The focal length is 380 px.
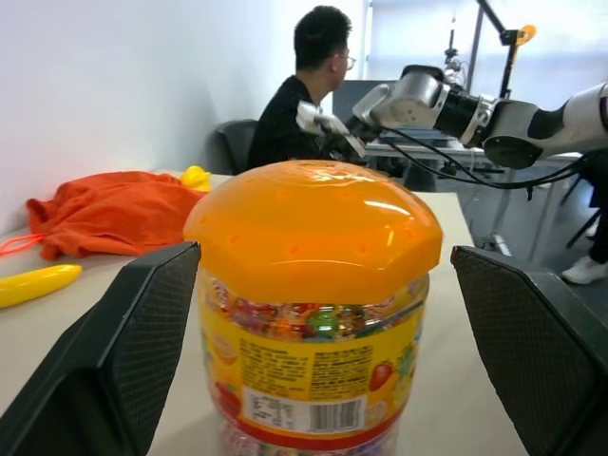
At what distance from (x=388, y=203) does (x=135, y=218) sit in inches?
20.74

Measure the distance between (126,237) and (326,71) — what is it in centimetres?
101.6

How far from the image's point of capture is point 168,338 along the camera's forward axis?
0.077m

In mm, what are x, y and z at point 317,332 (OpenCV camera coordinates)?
(7, 42, 153)

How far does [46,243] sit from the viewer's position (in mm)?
538

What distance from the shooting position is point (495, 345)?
0.263 ft

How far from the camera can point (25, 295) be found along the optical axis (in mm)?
442

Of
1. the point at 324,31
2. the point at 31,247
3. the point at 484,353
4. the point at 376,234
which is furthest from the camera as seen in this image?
the point at 324,31

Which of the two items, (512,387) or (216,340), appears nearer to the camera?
(512,387)

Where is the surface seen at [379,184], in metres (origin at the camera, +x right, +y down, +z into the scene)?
(0.038, -0.022, 0.184)

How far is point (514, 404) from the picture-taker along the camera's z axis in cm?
7.3

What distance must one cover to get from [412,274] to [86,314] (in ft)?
0.409

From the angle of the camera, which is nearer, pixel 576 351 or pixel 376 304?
pixel 576 351

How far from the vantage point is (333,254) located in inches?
5.59

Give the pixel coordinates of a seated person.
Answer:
[305, 95]

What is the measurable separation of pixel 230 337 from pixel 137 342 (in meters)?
0.110

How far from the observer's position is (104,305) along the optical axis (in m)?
0.065

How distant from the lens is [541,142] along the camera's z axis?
427 mm
